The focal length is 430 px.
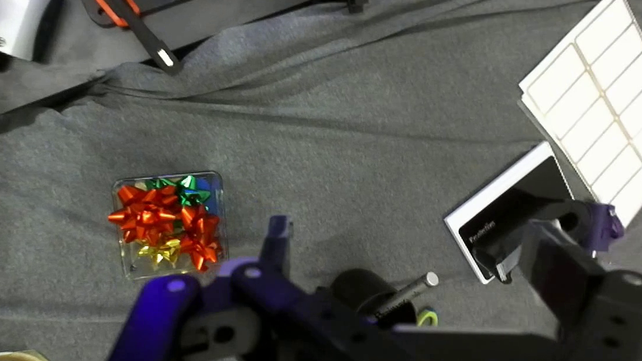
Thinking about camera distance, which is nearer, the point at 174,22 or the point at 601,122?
the point at 174,22

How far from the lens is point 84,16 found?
44.9 centimetres

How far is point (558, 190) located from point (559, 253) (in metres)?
0.59

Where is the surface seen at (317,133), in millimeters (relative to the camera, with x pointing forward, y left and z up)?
(536, 4, 59)

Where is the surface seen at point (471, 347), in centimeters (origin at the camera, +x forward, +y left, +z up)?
(9.0, -3.2, -3.5)

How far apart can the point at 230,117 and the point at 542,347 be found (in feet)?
1.50

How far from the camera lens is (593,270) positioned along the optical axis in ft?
0.40

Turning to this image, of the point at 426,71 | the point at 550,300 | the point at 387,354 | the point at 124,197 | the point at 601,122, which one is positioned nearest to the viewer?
the point at 387,354

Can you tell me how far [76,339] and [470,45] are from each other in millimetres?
605

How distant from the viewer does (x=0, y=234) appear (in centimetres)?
45.9

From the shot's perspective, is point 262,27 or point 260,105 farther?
point 260,105

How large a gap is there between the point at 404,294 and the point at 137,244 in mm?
306

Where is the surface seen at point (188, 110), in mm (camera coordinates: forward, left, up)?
(490, 149, 79)

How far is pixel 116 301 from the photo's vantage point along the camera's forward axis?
499 mm

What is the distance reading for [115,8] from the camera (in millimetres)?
441

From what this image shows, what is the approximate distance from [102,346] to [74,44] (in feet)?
1.10

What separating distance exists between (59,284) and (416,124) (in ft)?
1.53

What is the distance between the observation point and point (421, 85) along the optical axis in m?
0.56

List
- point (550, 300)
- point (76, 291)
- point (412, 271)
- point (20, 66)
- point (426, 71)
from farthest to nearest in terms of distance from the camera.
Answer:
point (412, 271) > point (426, 71) > point (76, 291) > point (20, 66) > point (550, 300)

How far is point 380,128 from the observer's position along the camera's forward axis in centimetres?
55.9

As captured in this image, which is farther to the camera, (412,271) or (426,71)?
(412,271)

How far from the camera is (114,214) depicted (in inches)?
15.78

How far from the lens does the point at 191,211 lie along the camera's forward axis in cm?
42.3
